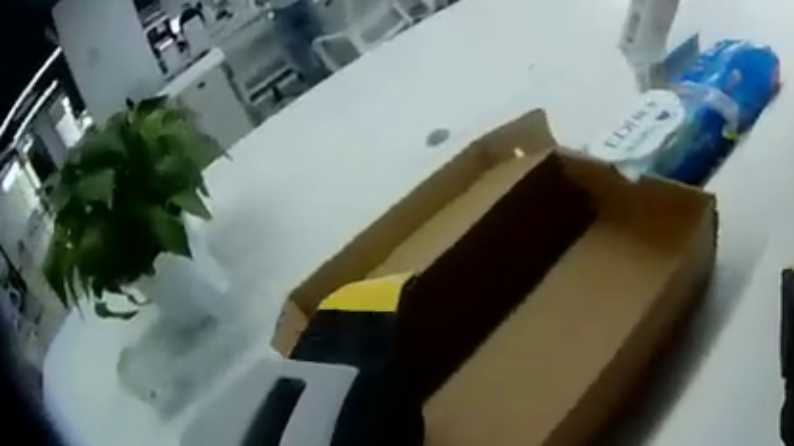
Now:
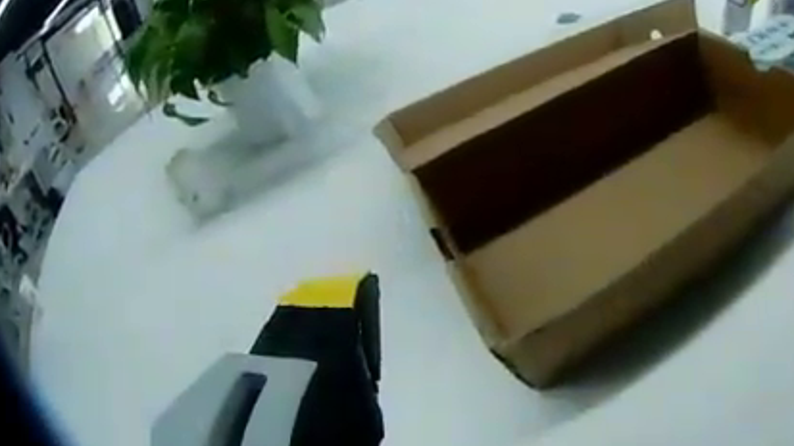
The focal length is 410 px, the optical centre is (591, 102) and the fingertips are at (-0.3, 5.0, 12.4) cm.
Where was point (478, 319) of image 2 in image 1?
out of view
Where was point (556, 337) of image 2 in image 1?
out of view
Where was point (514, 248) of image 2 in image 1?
[448, 413]
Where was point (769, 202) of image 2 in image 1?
[678, 308]
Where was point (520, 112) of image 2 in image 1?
[411, 274]
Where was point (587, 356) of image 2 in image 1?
out of view
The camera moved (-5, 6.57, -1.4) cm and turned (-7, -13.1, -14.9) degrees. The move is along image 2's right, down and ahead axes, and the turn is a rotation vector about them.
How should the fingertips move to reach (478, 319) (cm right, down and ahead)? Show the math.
Match in image 1: out of view, so can't triangulate
Estimated depth ≈ 18.3 cm
Right of the camera ≈ -5.8 cm
Down from the camera ≈ 11.1 cm
From the fingertips = (right, down, depth) - fingertips = (-5.8, 11.1, 18.3) - (-0.3, 5.0, 12.4) = (-5.5, 6.1, 5.9) cm
Would the fingertips close on that exact spot? no
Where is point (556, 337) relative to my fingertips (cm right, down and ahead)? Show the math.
Match in image 1: out of view, so can't triangulate
Estimated depth ≈ 18.6 cm
Right of the camera ≈ -1.8 cm
Down from the camera ≈ 12.1 cm
From the fingertips = (right, down, depth) - fingertips = (-1.8, 12.1, 18.6) - (-0.3, 5.0, 12.4) = (-1.5, 7.1, 6.2) cm
Would the fingertips close on that exact spot? no
